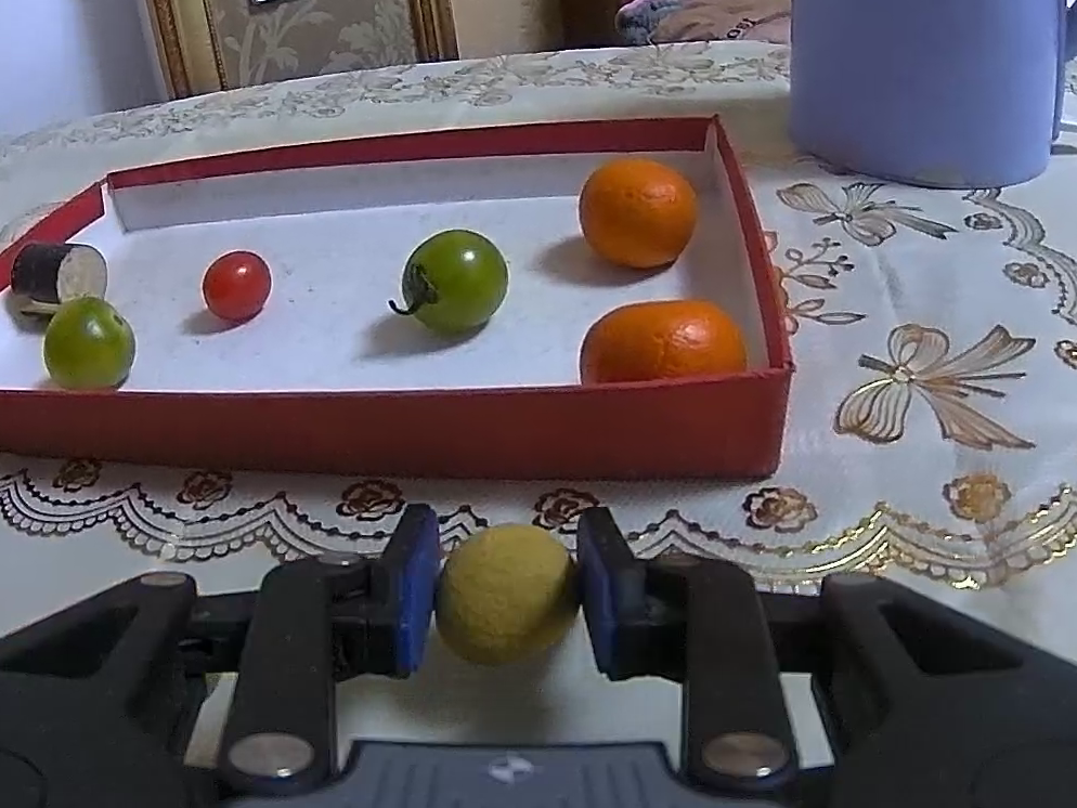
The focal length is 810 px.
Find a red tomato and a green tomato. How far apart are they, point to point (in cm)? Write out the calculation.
Red tomato: at (238, 283), depth ≈ 29.7 cm
Green tomato: at (455, 278), depth ≈ 25.7 cm
Gap across the image ≈ 8.6 cm
Depth gap = 29.7 − 25.7 = 4.0 cm
Straight-line distance = √(gap across the image² + depth gap²) = √(8.6² + 4.0²) = 9.5 cm
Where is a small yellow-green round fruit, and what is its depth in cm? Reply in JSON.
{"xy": [509, 596], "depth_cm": 12.3}
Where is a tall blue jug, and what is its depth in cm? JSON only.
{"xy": [937, 34], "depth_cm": 31.6}
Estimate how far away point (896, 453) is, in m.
0.199
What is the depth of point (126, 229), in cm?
40.6
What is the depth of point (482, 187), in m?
0.368
